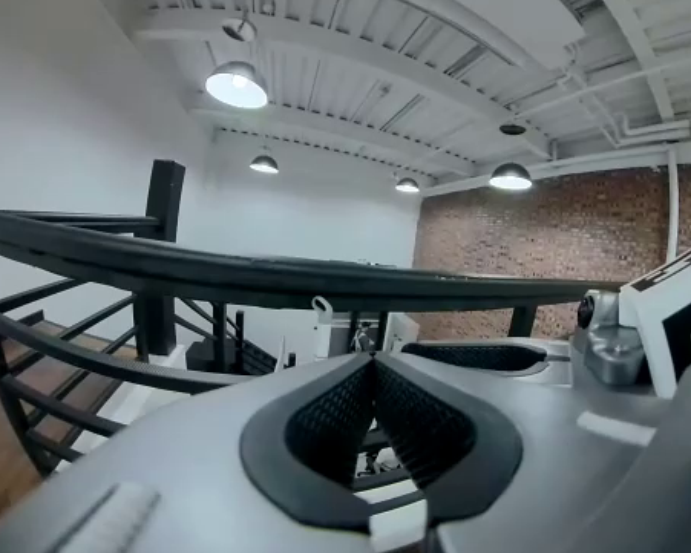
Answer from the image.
Judging from the image, how far is the round ceiling lamps at pixel (236, 86) from the spot at pixel (422, 169)? Answer in feet. 17.3 ft
How much is the distance from the spot at pixel (507, 160) to the spot at pixel (158, 170)? Answer in feet. 17.3 ft
Find out if the round ceiling lamps at pixel (236, 86) is farther than 2 ft from the camera Yes
Find the real distance, not the image one, between the spot at pixel (475, 94) and the spot at pixel (440, 153). Answer in feet. 7.3 ft
Judging by depth only, is the spot at pixel (475, 94) nearer to the viewer than the spot at pixel (440, 153)? Yes
Checking: how far is the spot at pixel (507, 160) from my camera right now? Answer in feet. 11.7 ft
